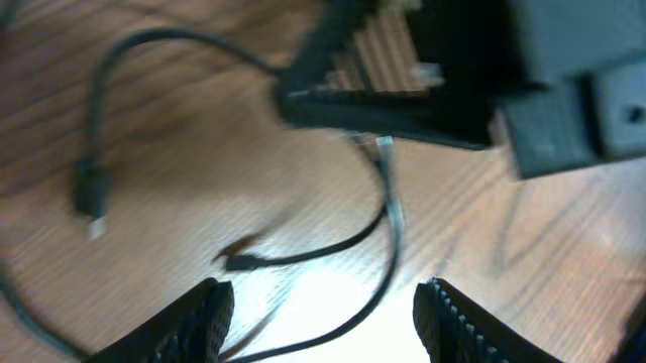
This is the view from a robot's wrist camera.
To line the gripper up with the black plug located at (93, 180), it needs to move 126 millimeters left.
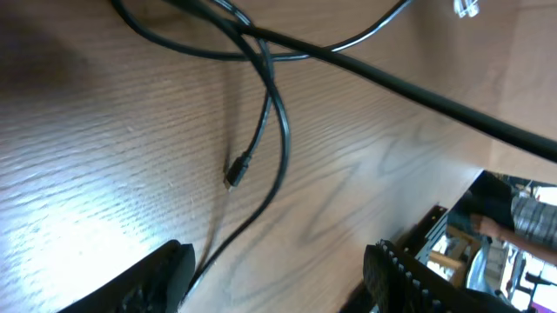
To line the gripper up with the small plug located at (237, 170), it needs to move 29 millimeters left.
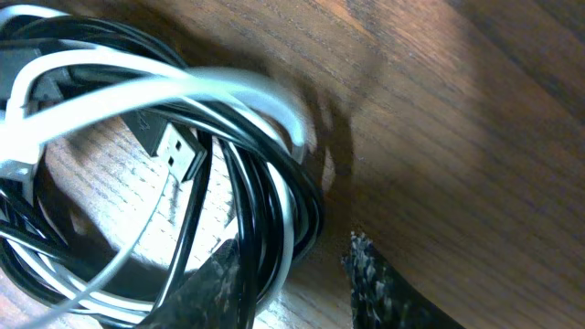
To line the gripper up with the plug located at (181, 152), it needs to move 33 millimeters left.
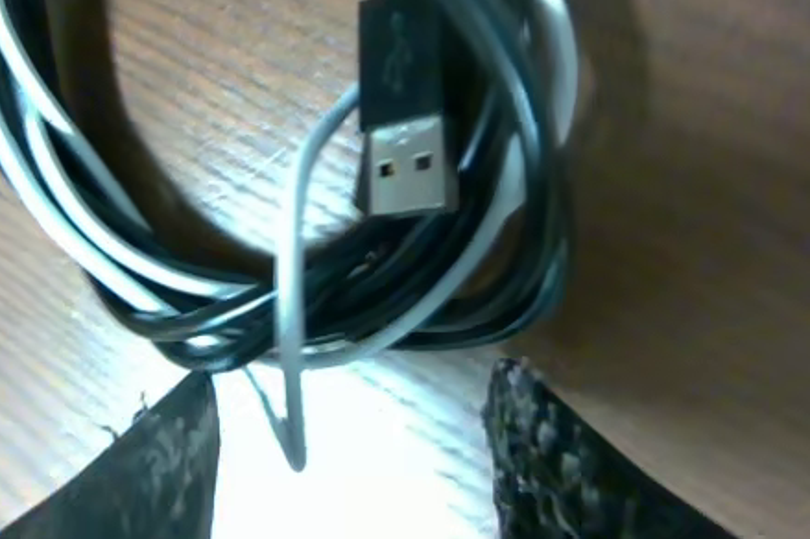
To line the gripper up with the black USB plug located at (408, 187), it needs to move 10 millimeters right.
